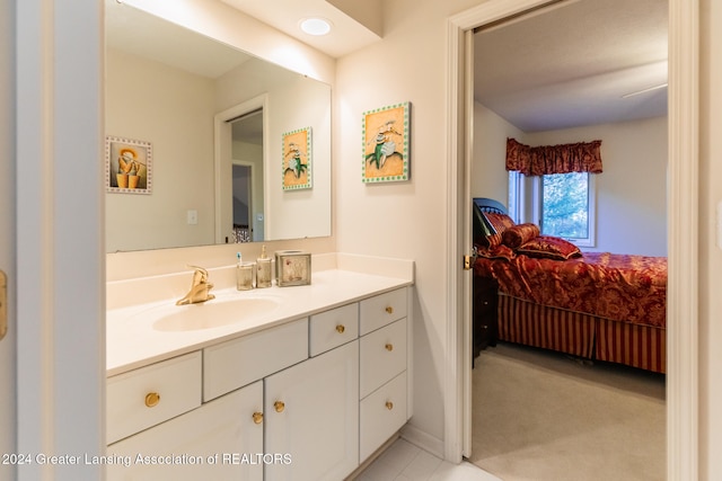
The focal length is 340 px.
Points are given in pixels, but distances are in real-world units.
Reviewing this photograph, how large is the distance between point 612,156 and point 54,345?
6.14 meters

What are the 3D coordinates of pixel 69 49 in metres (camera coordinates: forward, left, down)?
(0.43, 0.37, -0.24)

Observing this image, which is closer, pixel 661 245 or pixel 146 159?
pixel 146 159

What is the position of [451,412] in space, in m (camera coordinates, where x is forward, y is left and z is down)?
(1.63, -0.43, 0.83)

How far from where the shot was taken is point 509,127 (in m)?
4.79

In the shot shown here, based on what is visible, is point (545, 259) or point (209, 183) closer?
point (209, 183)

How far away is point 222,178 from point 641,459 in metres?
2.44

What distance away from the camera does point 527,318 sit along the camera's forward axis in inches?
114

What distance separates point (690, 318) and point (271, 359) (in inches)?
52.1

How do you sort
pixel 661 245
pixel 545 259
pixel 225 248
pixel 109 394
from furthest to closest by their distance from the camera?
pixel 661 245
pixel 545 259
pixel 225 248
pixel 109 394

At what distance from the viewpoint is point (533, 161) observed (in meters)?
5.32

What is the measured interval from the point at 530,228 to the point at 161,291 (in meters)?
3.24

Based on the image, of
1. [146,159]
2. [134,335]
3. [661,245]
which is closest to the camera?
[134,335]

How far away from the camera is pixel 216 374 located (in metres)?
0.95

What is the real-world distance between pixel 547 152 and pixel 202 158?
5223 mm

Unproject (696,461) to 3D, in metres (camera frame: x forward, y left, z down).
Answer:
(1.06, -1.04, 0.69)

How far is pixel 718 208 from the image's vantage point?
3.26ft

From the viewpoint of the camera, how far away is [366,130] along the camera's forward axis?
1.88 meters

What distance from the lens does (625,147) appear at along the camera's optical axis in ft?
15.7

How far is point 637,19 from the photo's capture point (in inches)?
89.1

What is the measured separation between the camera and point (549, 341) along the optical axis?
9.17 feet

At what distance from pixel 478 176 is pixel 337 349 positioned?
3274 mm

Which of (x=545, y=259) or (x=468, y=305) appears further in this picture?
(x=545, y=259)
